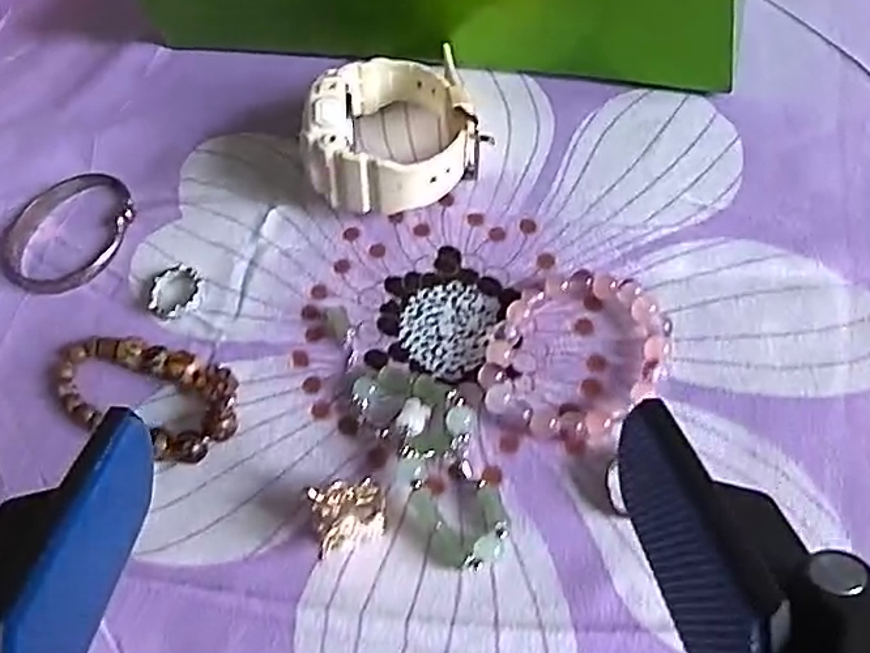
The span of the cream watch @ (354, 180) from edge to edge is 0.062 m.
